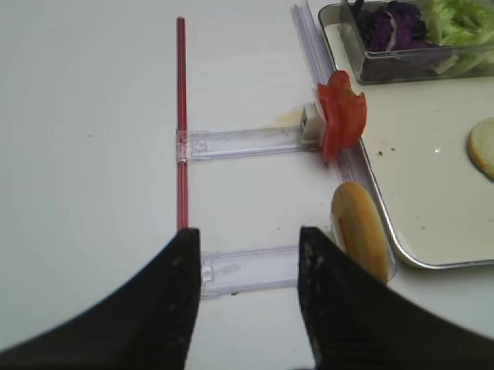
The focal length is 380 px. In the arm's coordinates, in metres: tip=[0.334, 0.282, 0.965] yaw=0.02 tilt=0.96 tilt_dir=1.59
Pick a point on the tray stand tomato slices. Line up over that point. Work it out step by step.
Tray stand tomato slices: pixel (341, 116)
Going straight down, the gripper lands at: (246, 352)
Offset right in the picture ≈ 0.093 m
Offset up in the picture ≈ 0.200 m
Picture right, in the arm's axes = (cos(yaw), sin(yaw)) = (cos(0.02), sin(0.02)) = (1.000, 0.020)
Picture up, in the arm's axes = (-sin(yaw), cos(yaw)) = (-0.020, 1.000)
Move = offset right · picture right + offset up · picture up = 0.093 · (1.000, 0.020) + 0.200 · (-0.020, 1.000) = (0.089, 0.202) m
Target = tip + move = (0.334, 0.282) + (0.089, 0.202) = (0.423, 0.484) m
Distance to move = √(0.089² + 0.202²) = 0.221 m
Lined up already (within 0.02 m)? 0.221 ≥ 0.02, so no
